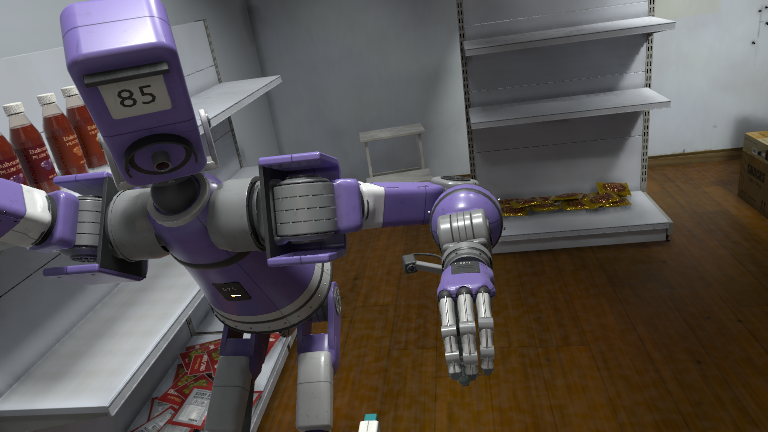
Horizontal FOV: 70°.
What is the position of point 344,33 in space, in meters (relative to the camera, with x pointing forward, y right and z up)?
(3.453, -0.249, 1.150)

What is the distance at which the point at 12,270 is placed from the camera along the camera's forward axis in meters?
1.41

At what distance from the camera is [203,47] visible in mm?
2605

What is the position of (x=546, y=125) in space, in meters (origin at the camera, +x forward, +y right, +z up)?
(2.889, 0.857, 0.477)

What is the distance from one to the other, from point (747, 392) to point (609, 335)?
468 millimetres

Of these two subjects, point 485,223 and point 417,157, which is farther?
point 417,157

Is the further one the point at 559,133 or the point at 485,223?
the point at 559,133

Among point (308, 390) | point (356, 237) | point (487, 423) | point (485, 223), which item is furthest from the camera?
point (356, 237)

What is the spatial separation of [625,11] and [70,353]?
8.798 feet

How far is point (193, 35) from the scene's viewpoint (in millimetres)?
2514

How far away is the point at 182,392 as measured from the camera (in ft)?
6.18

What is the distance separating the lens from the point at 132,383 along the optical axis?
1345 millimetres

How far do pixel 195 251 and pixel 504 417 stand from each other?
1272 mm

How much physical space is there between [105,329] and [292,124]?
2368 mm

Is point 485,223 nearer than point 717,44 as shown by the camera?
Yes

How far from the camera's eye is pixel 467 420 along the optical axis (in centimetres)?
179.0

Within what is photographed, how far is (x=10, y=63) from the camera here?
4.791 ft

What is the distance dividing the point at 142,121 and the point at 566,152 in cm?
258.7

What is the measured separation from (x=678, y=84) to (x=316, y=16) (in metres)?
2.28

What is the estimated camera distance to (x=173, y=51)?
25.05 inches

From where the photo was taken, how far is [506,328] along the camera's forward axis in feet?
7.26

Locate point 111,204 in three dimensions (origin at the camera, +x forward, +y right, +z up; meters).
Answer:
(0.882, -0.439, 0.019)

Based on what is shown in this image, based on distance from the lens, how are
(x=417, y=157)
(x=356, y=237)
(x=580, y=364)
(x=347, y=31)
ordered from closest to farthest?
(x=580, y=364) < (x=356, y=237) < (x=347, y=31) < (x=417, y=157)
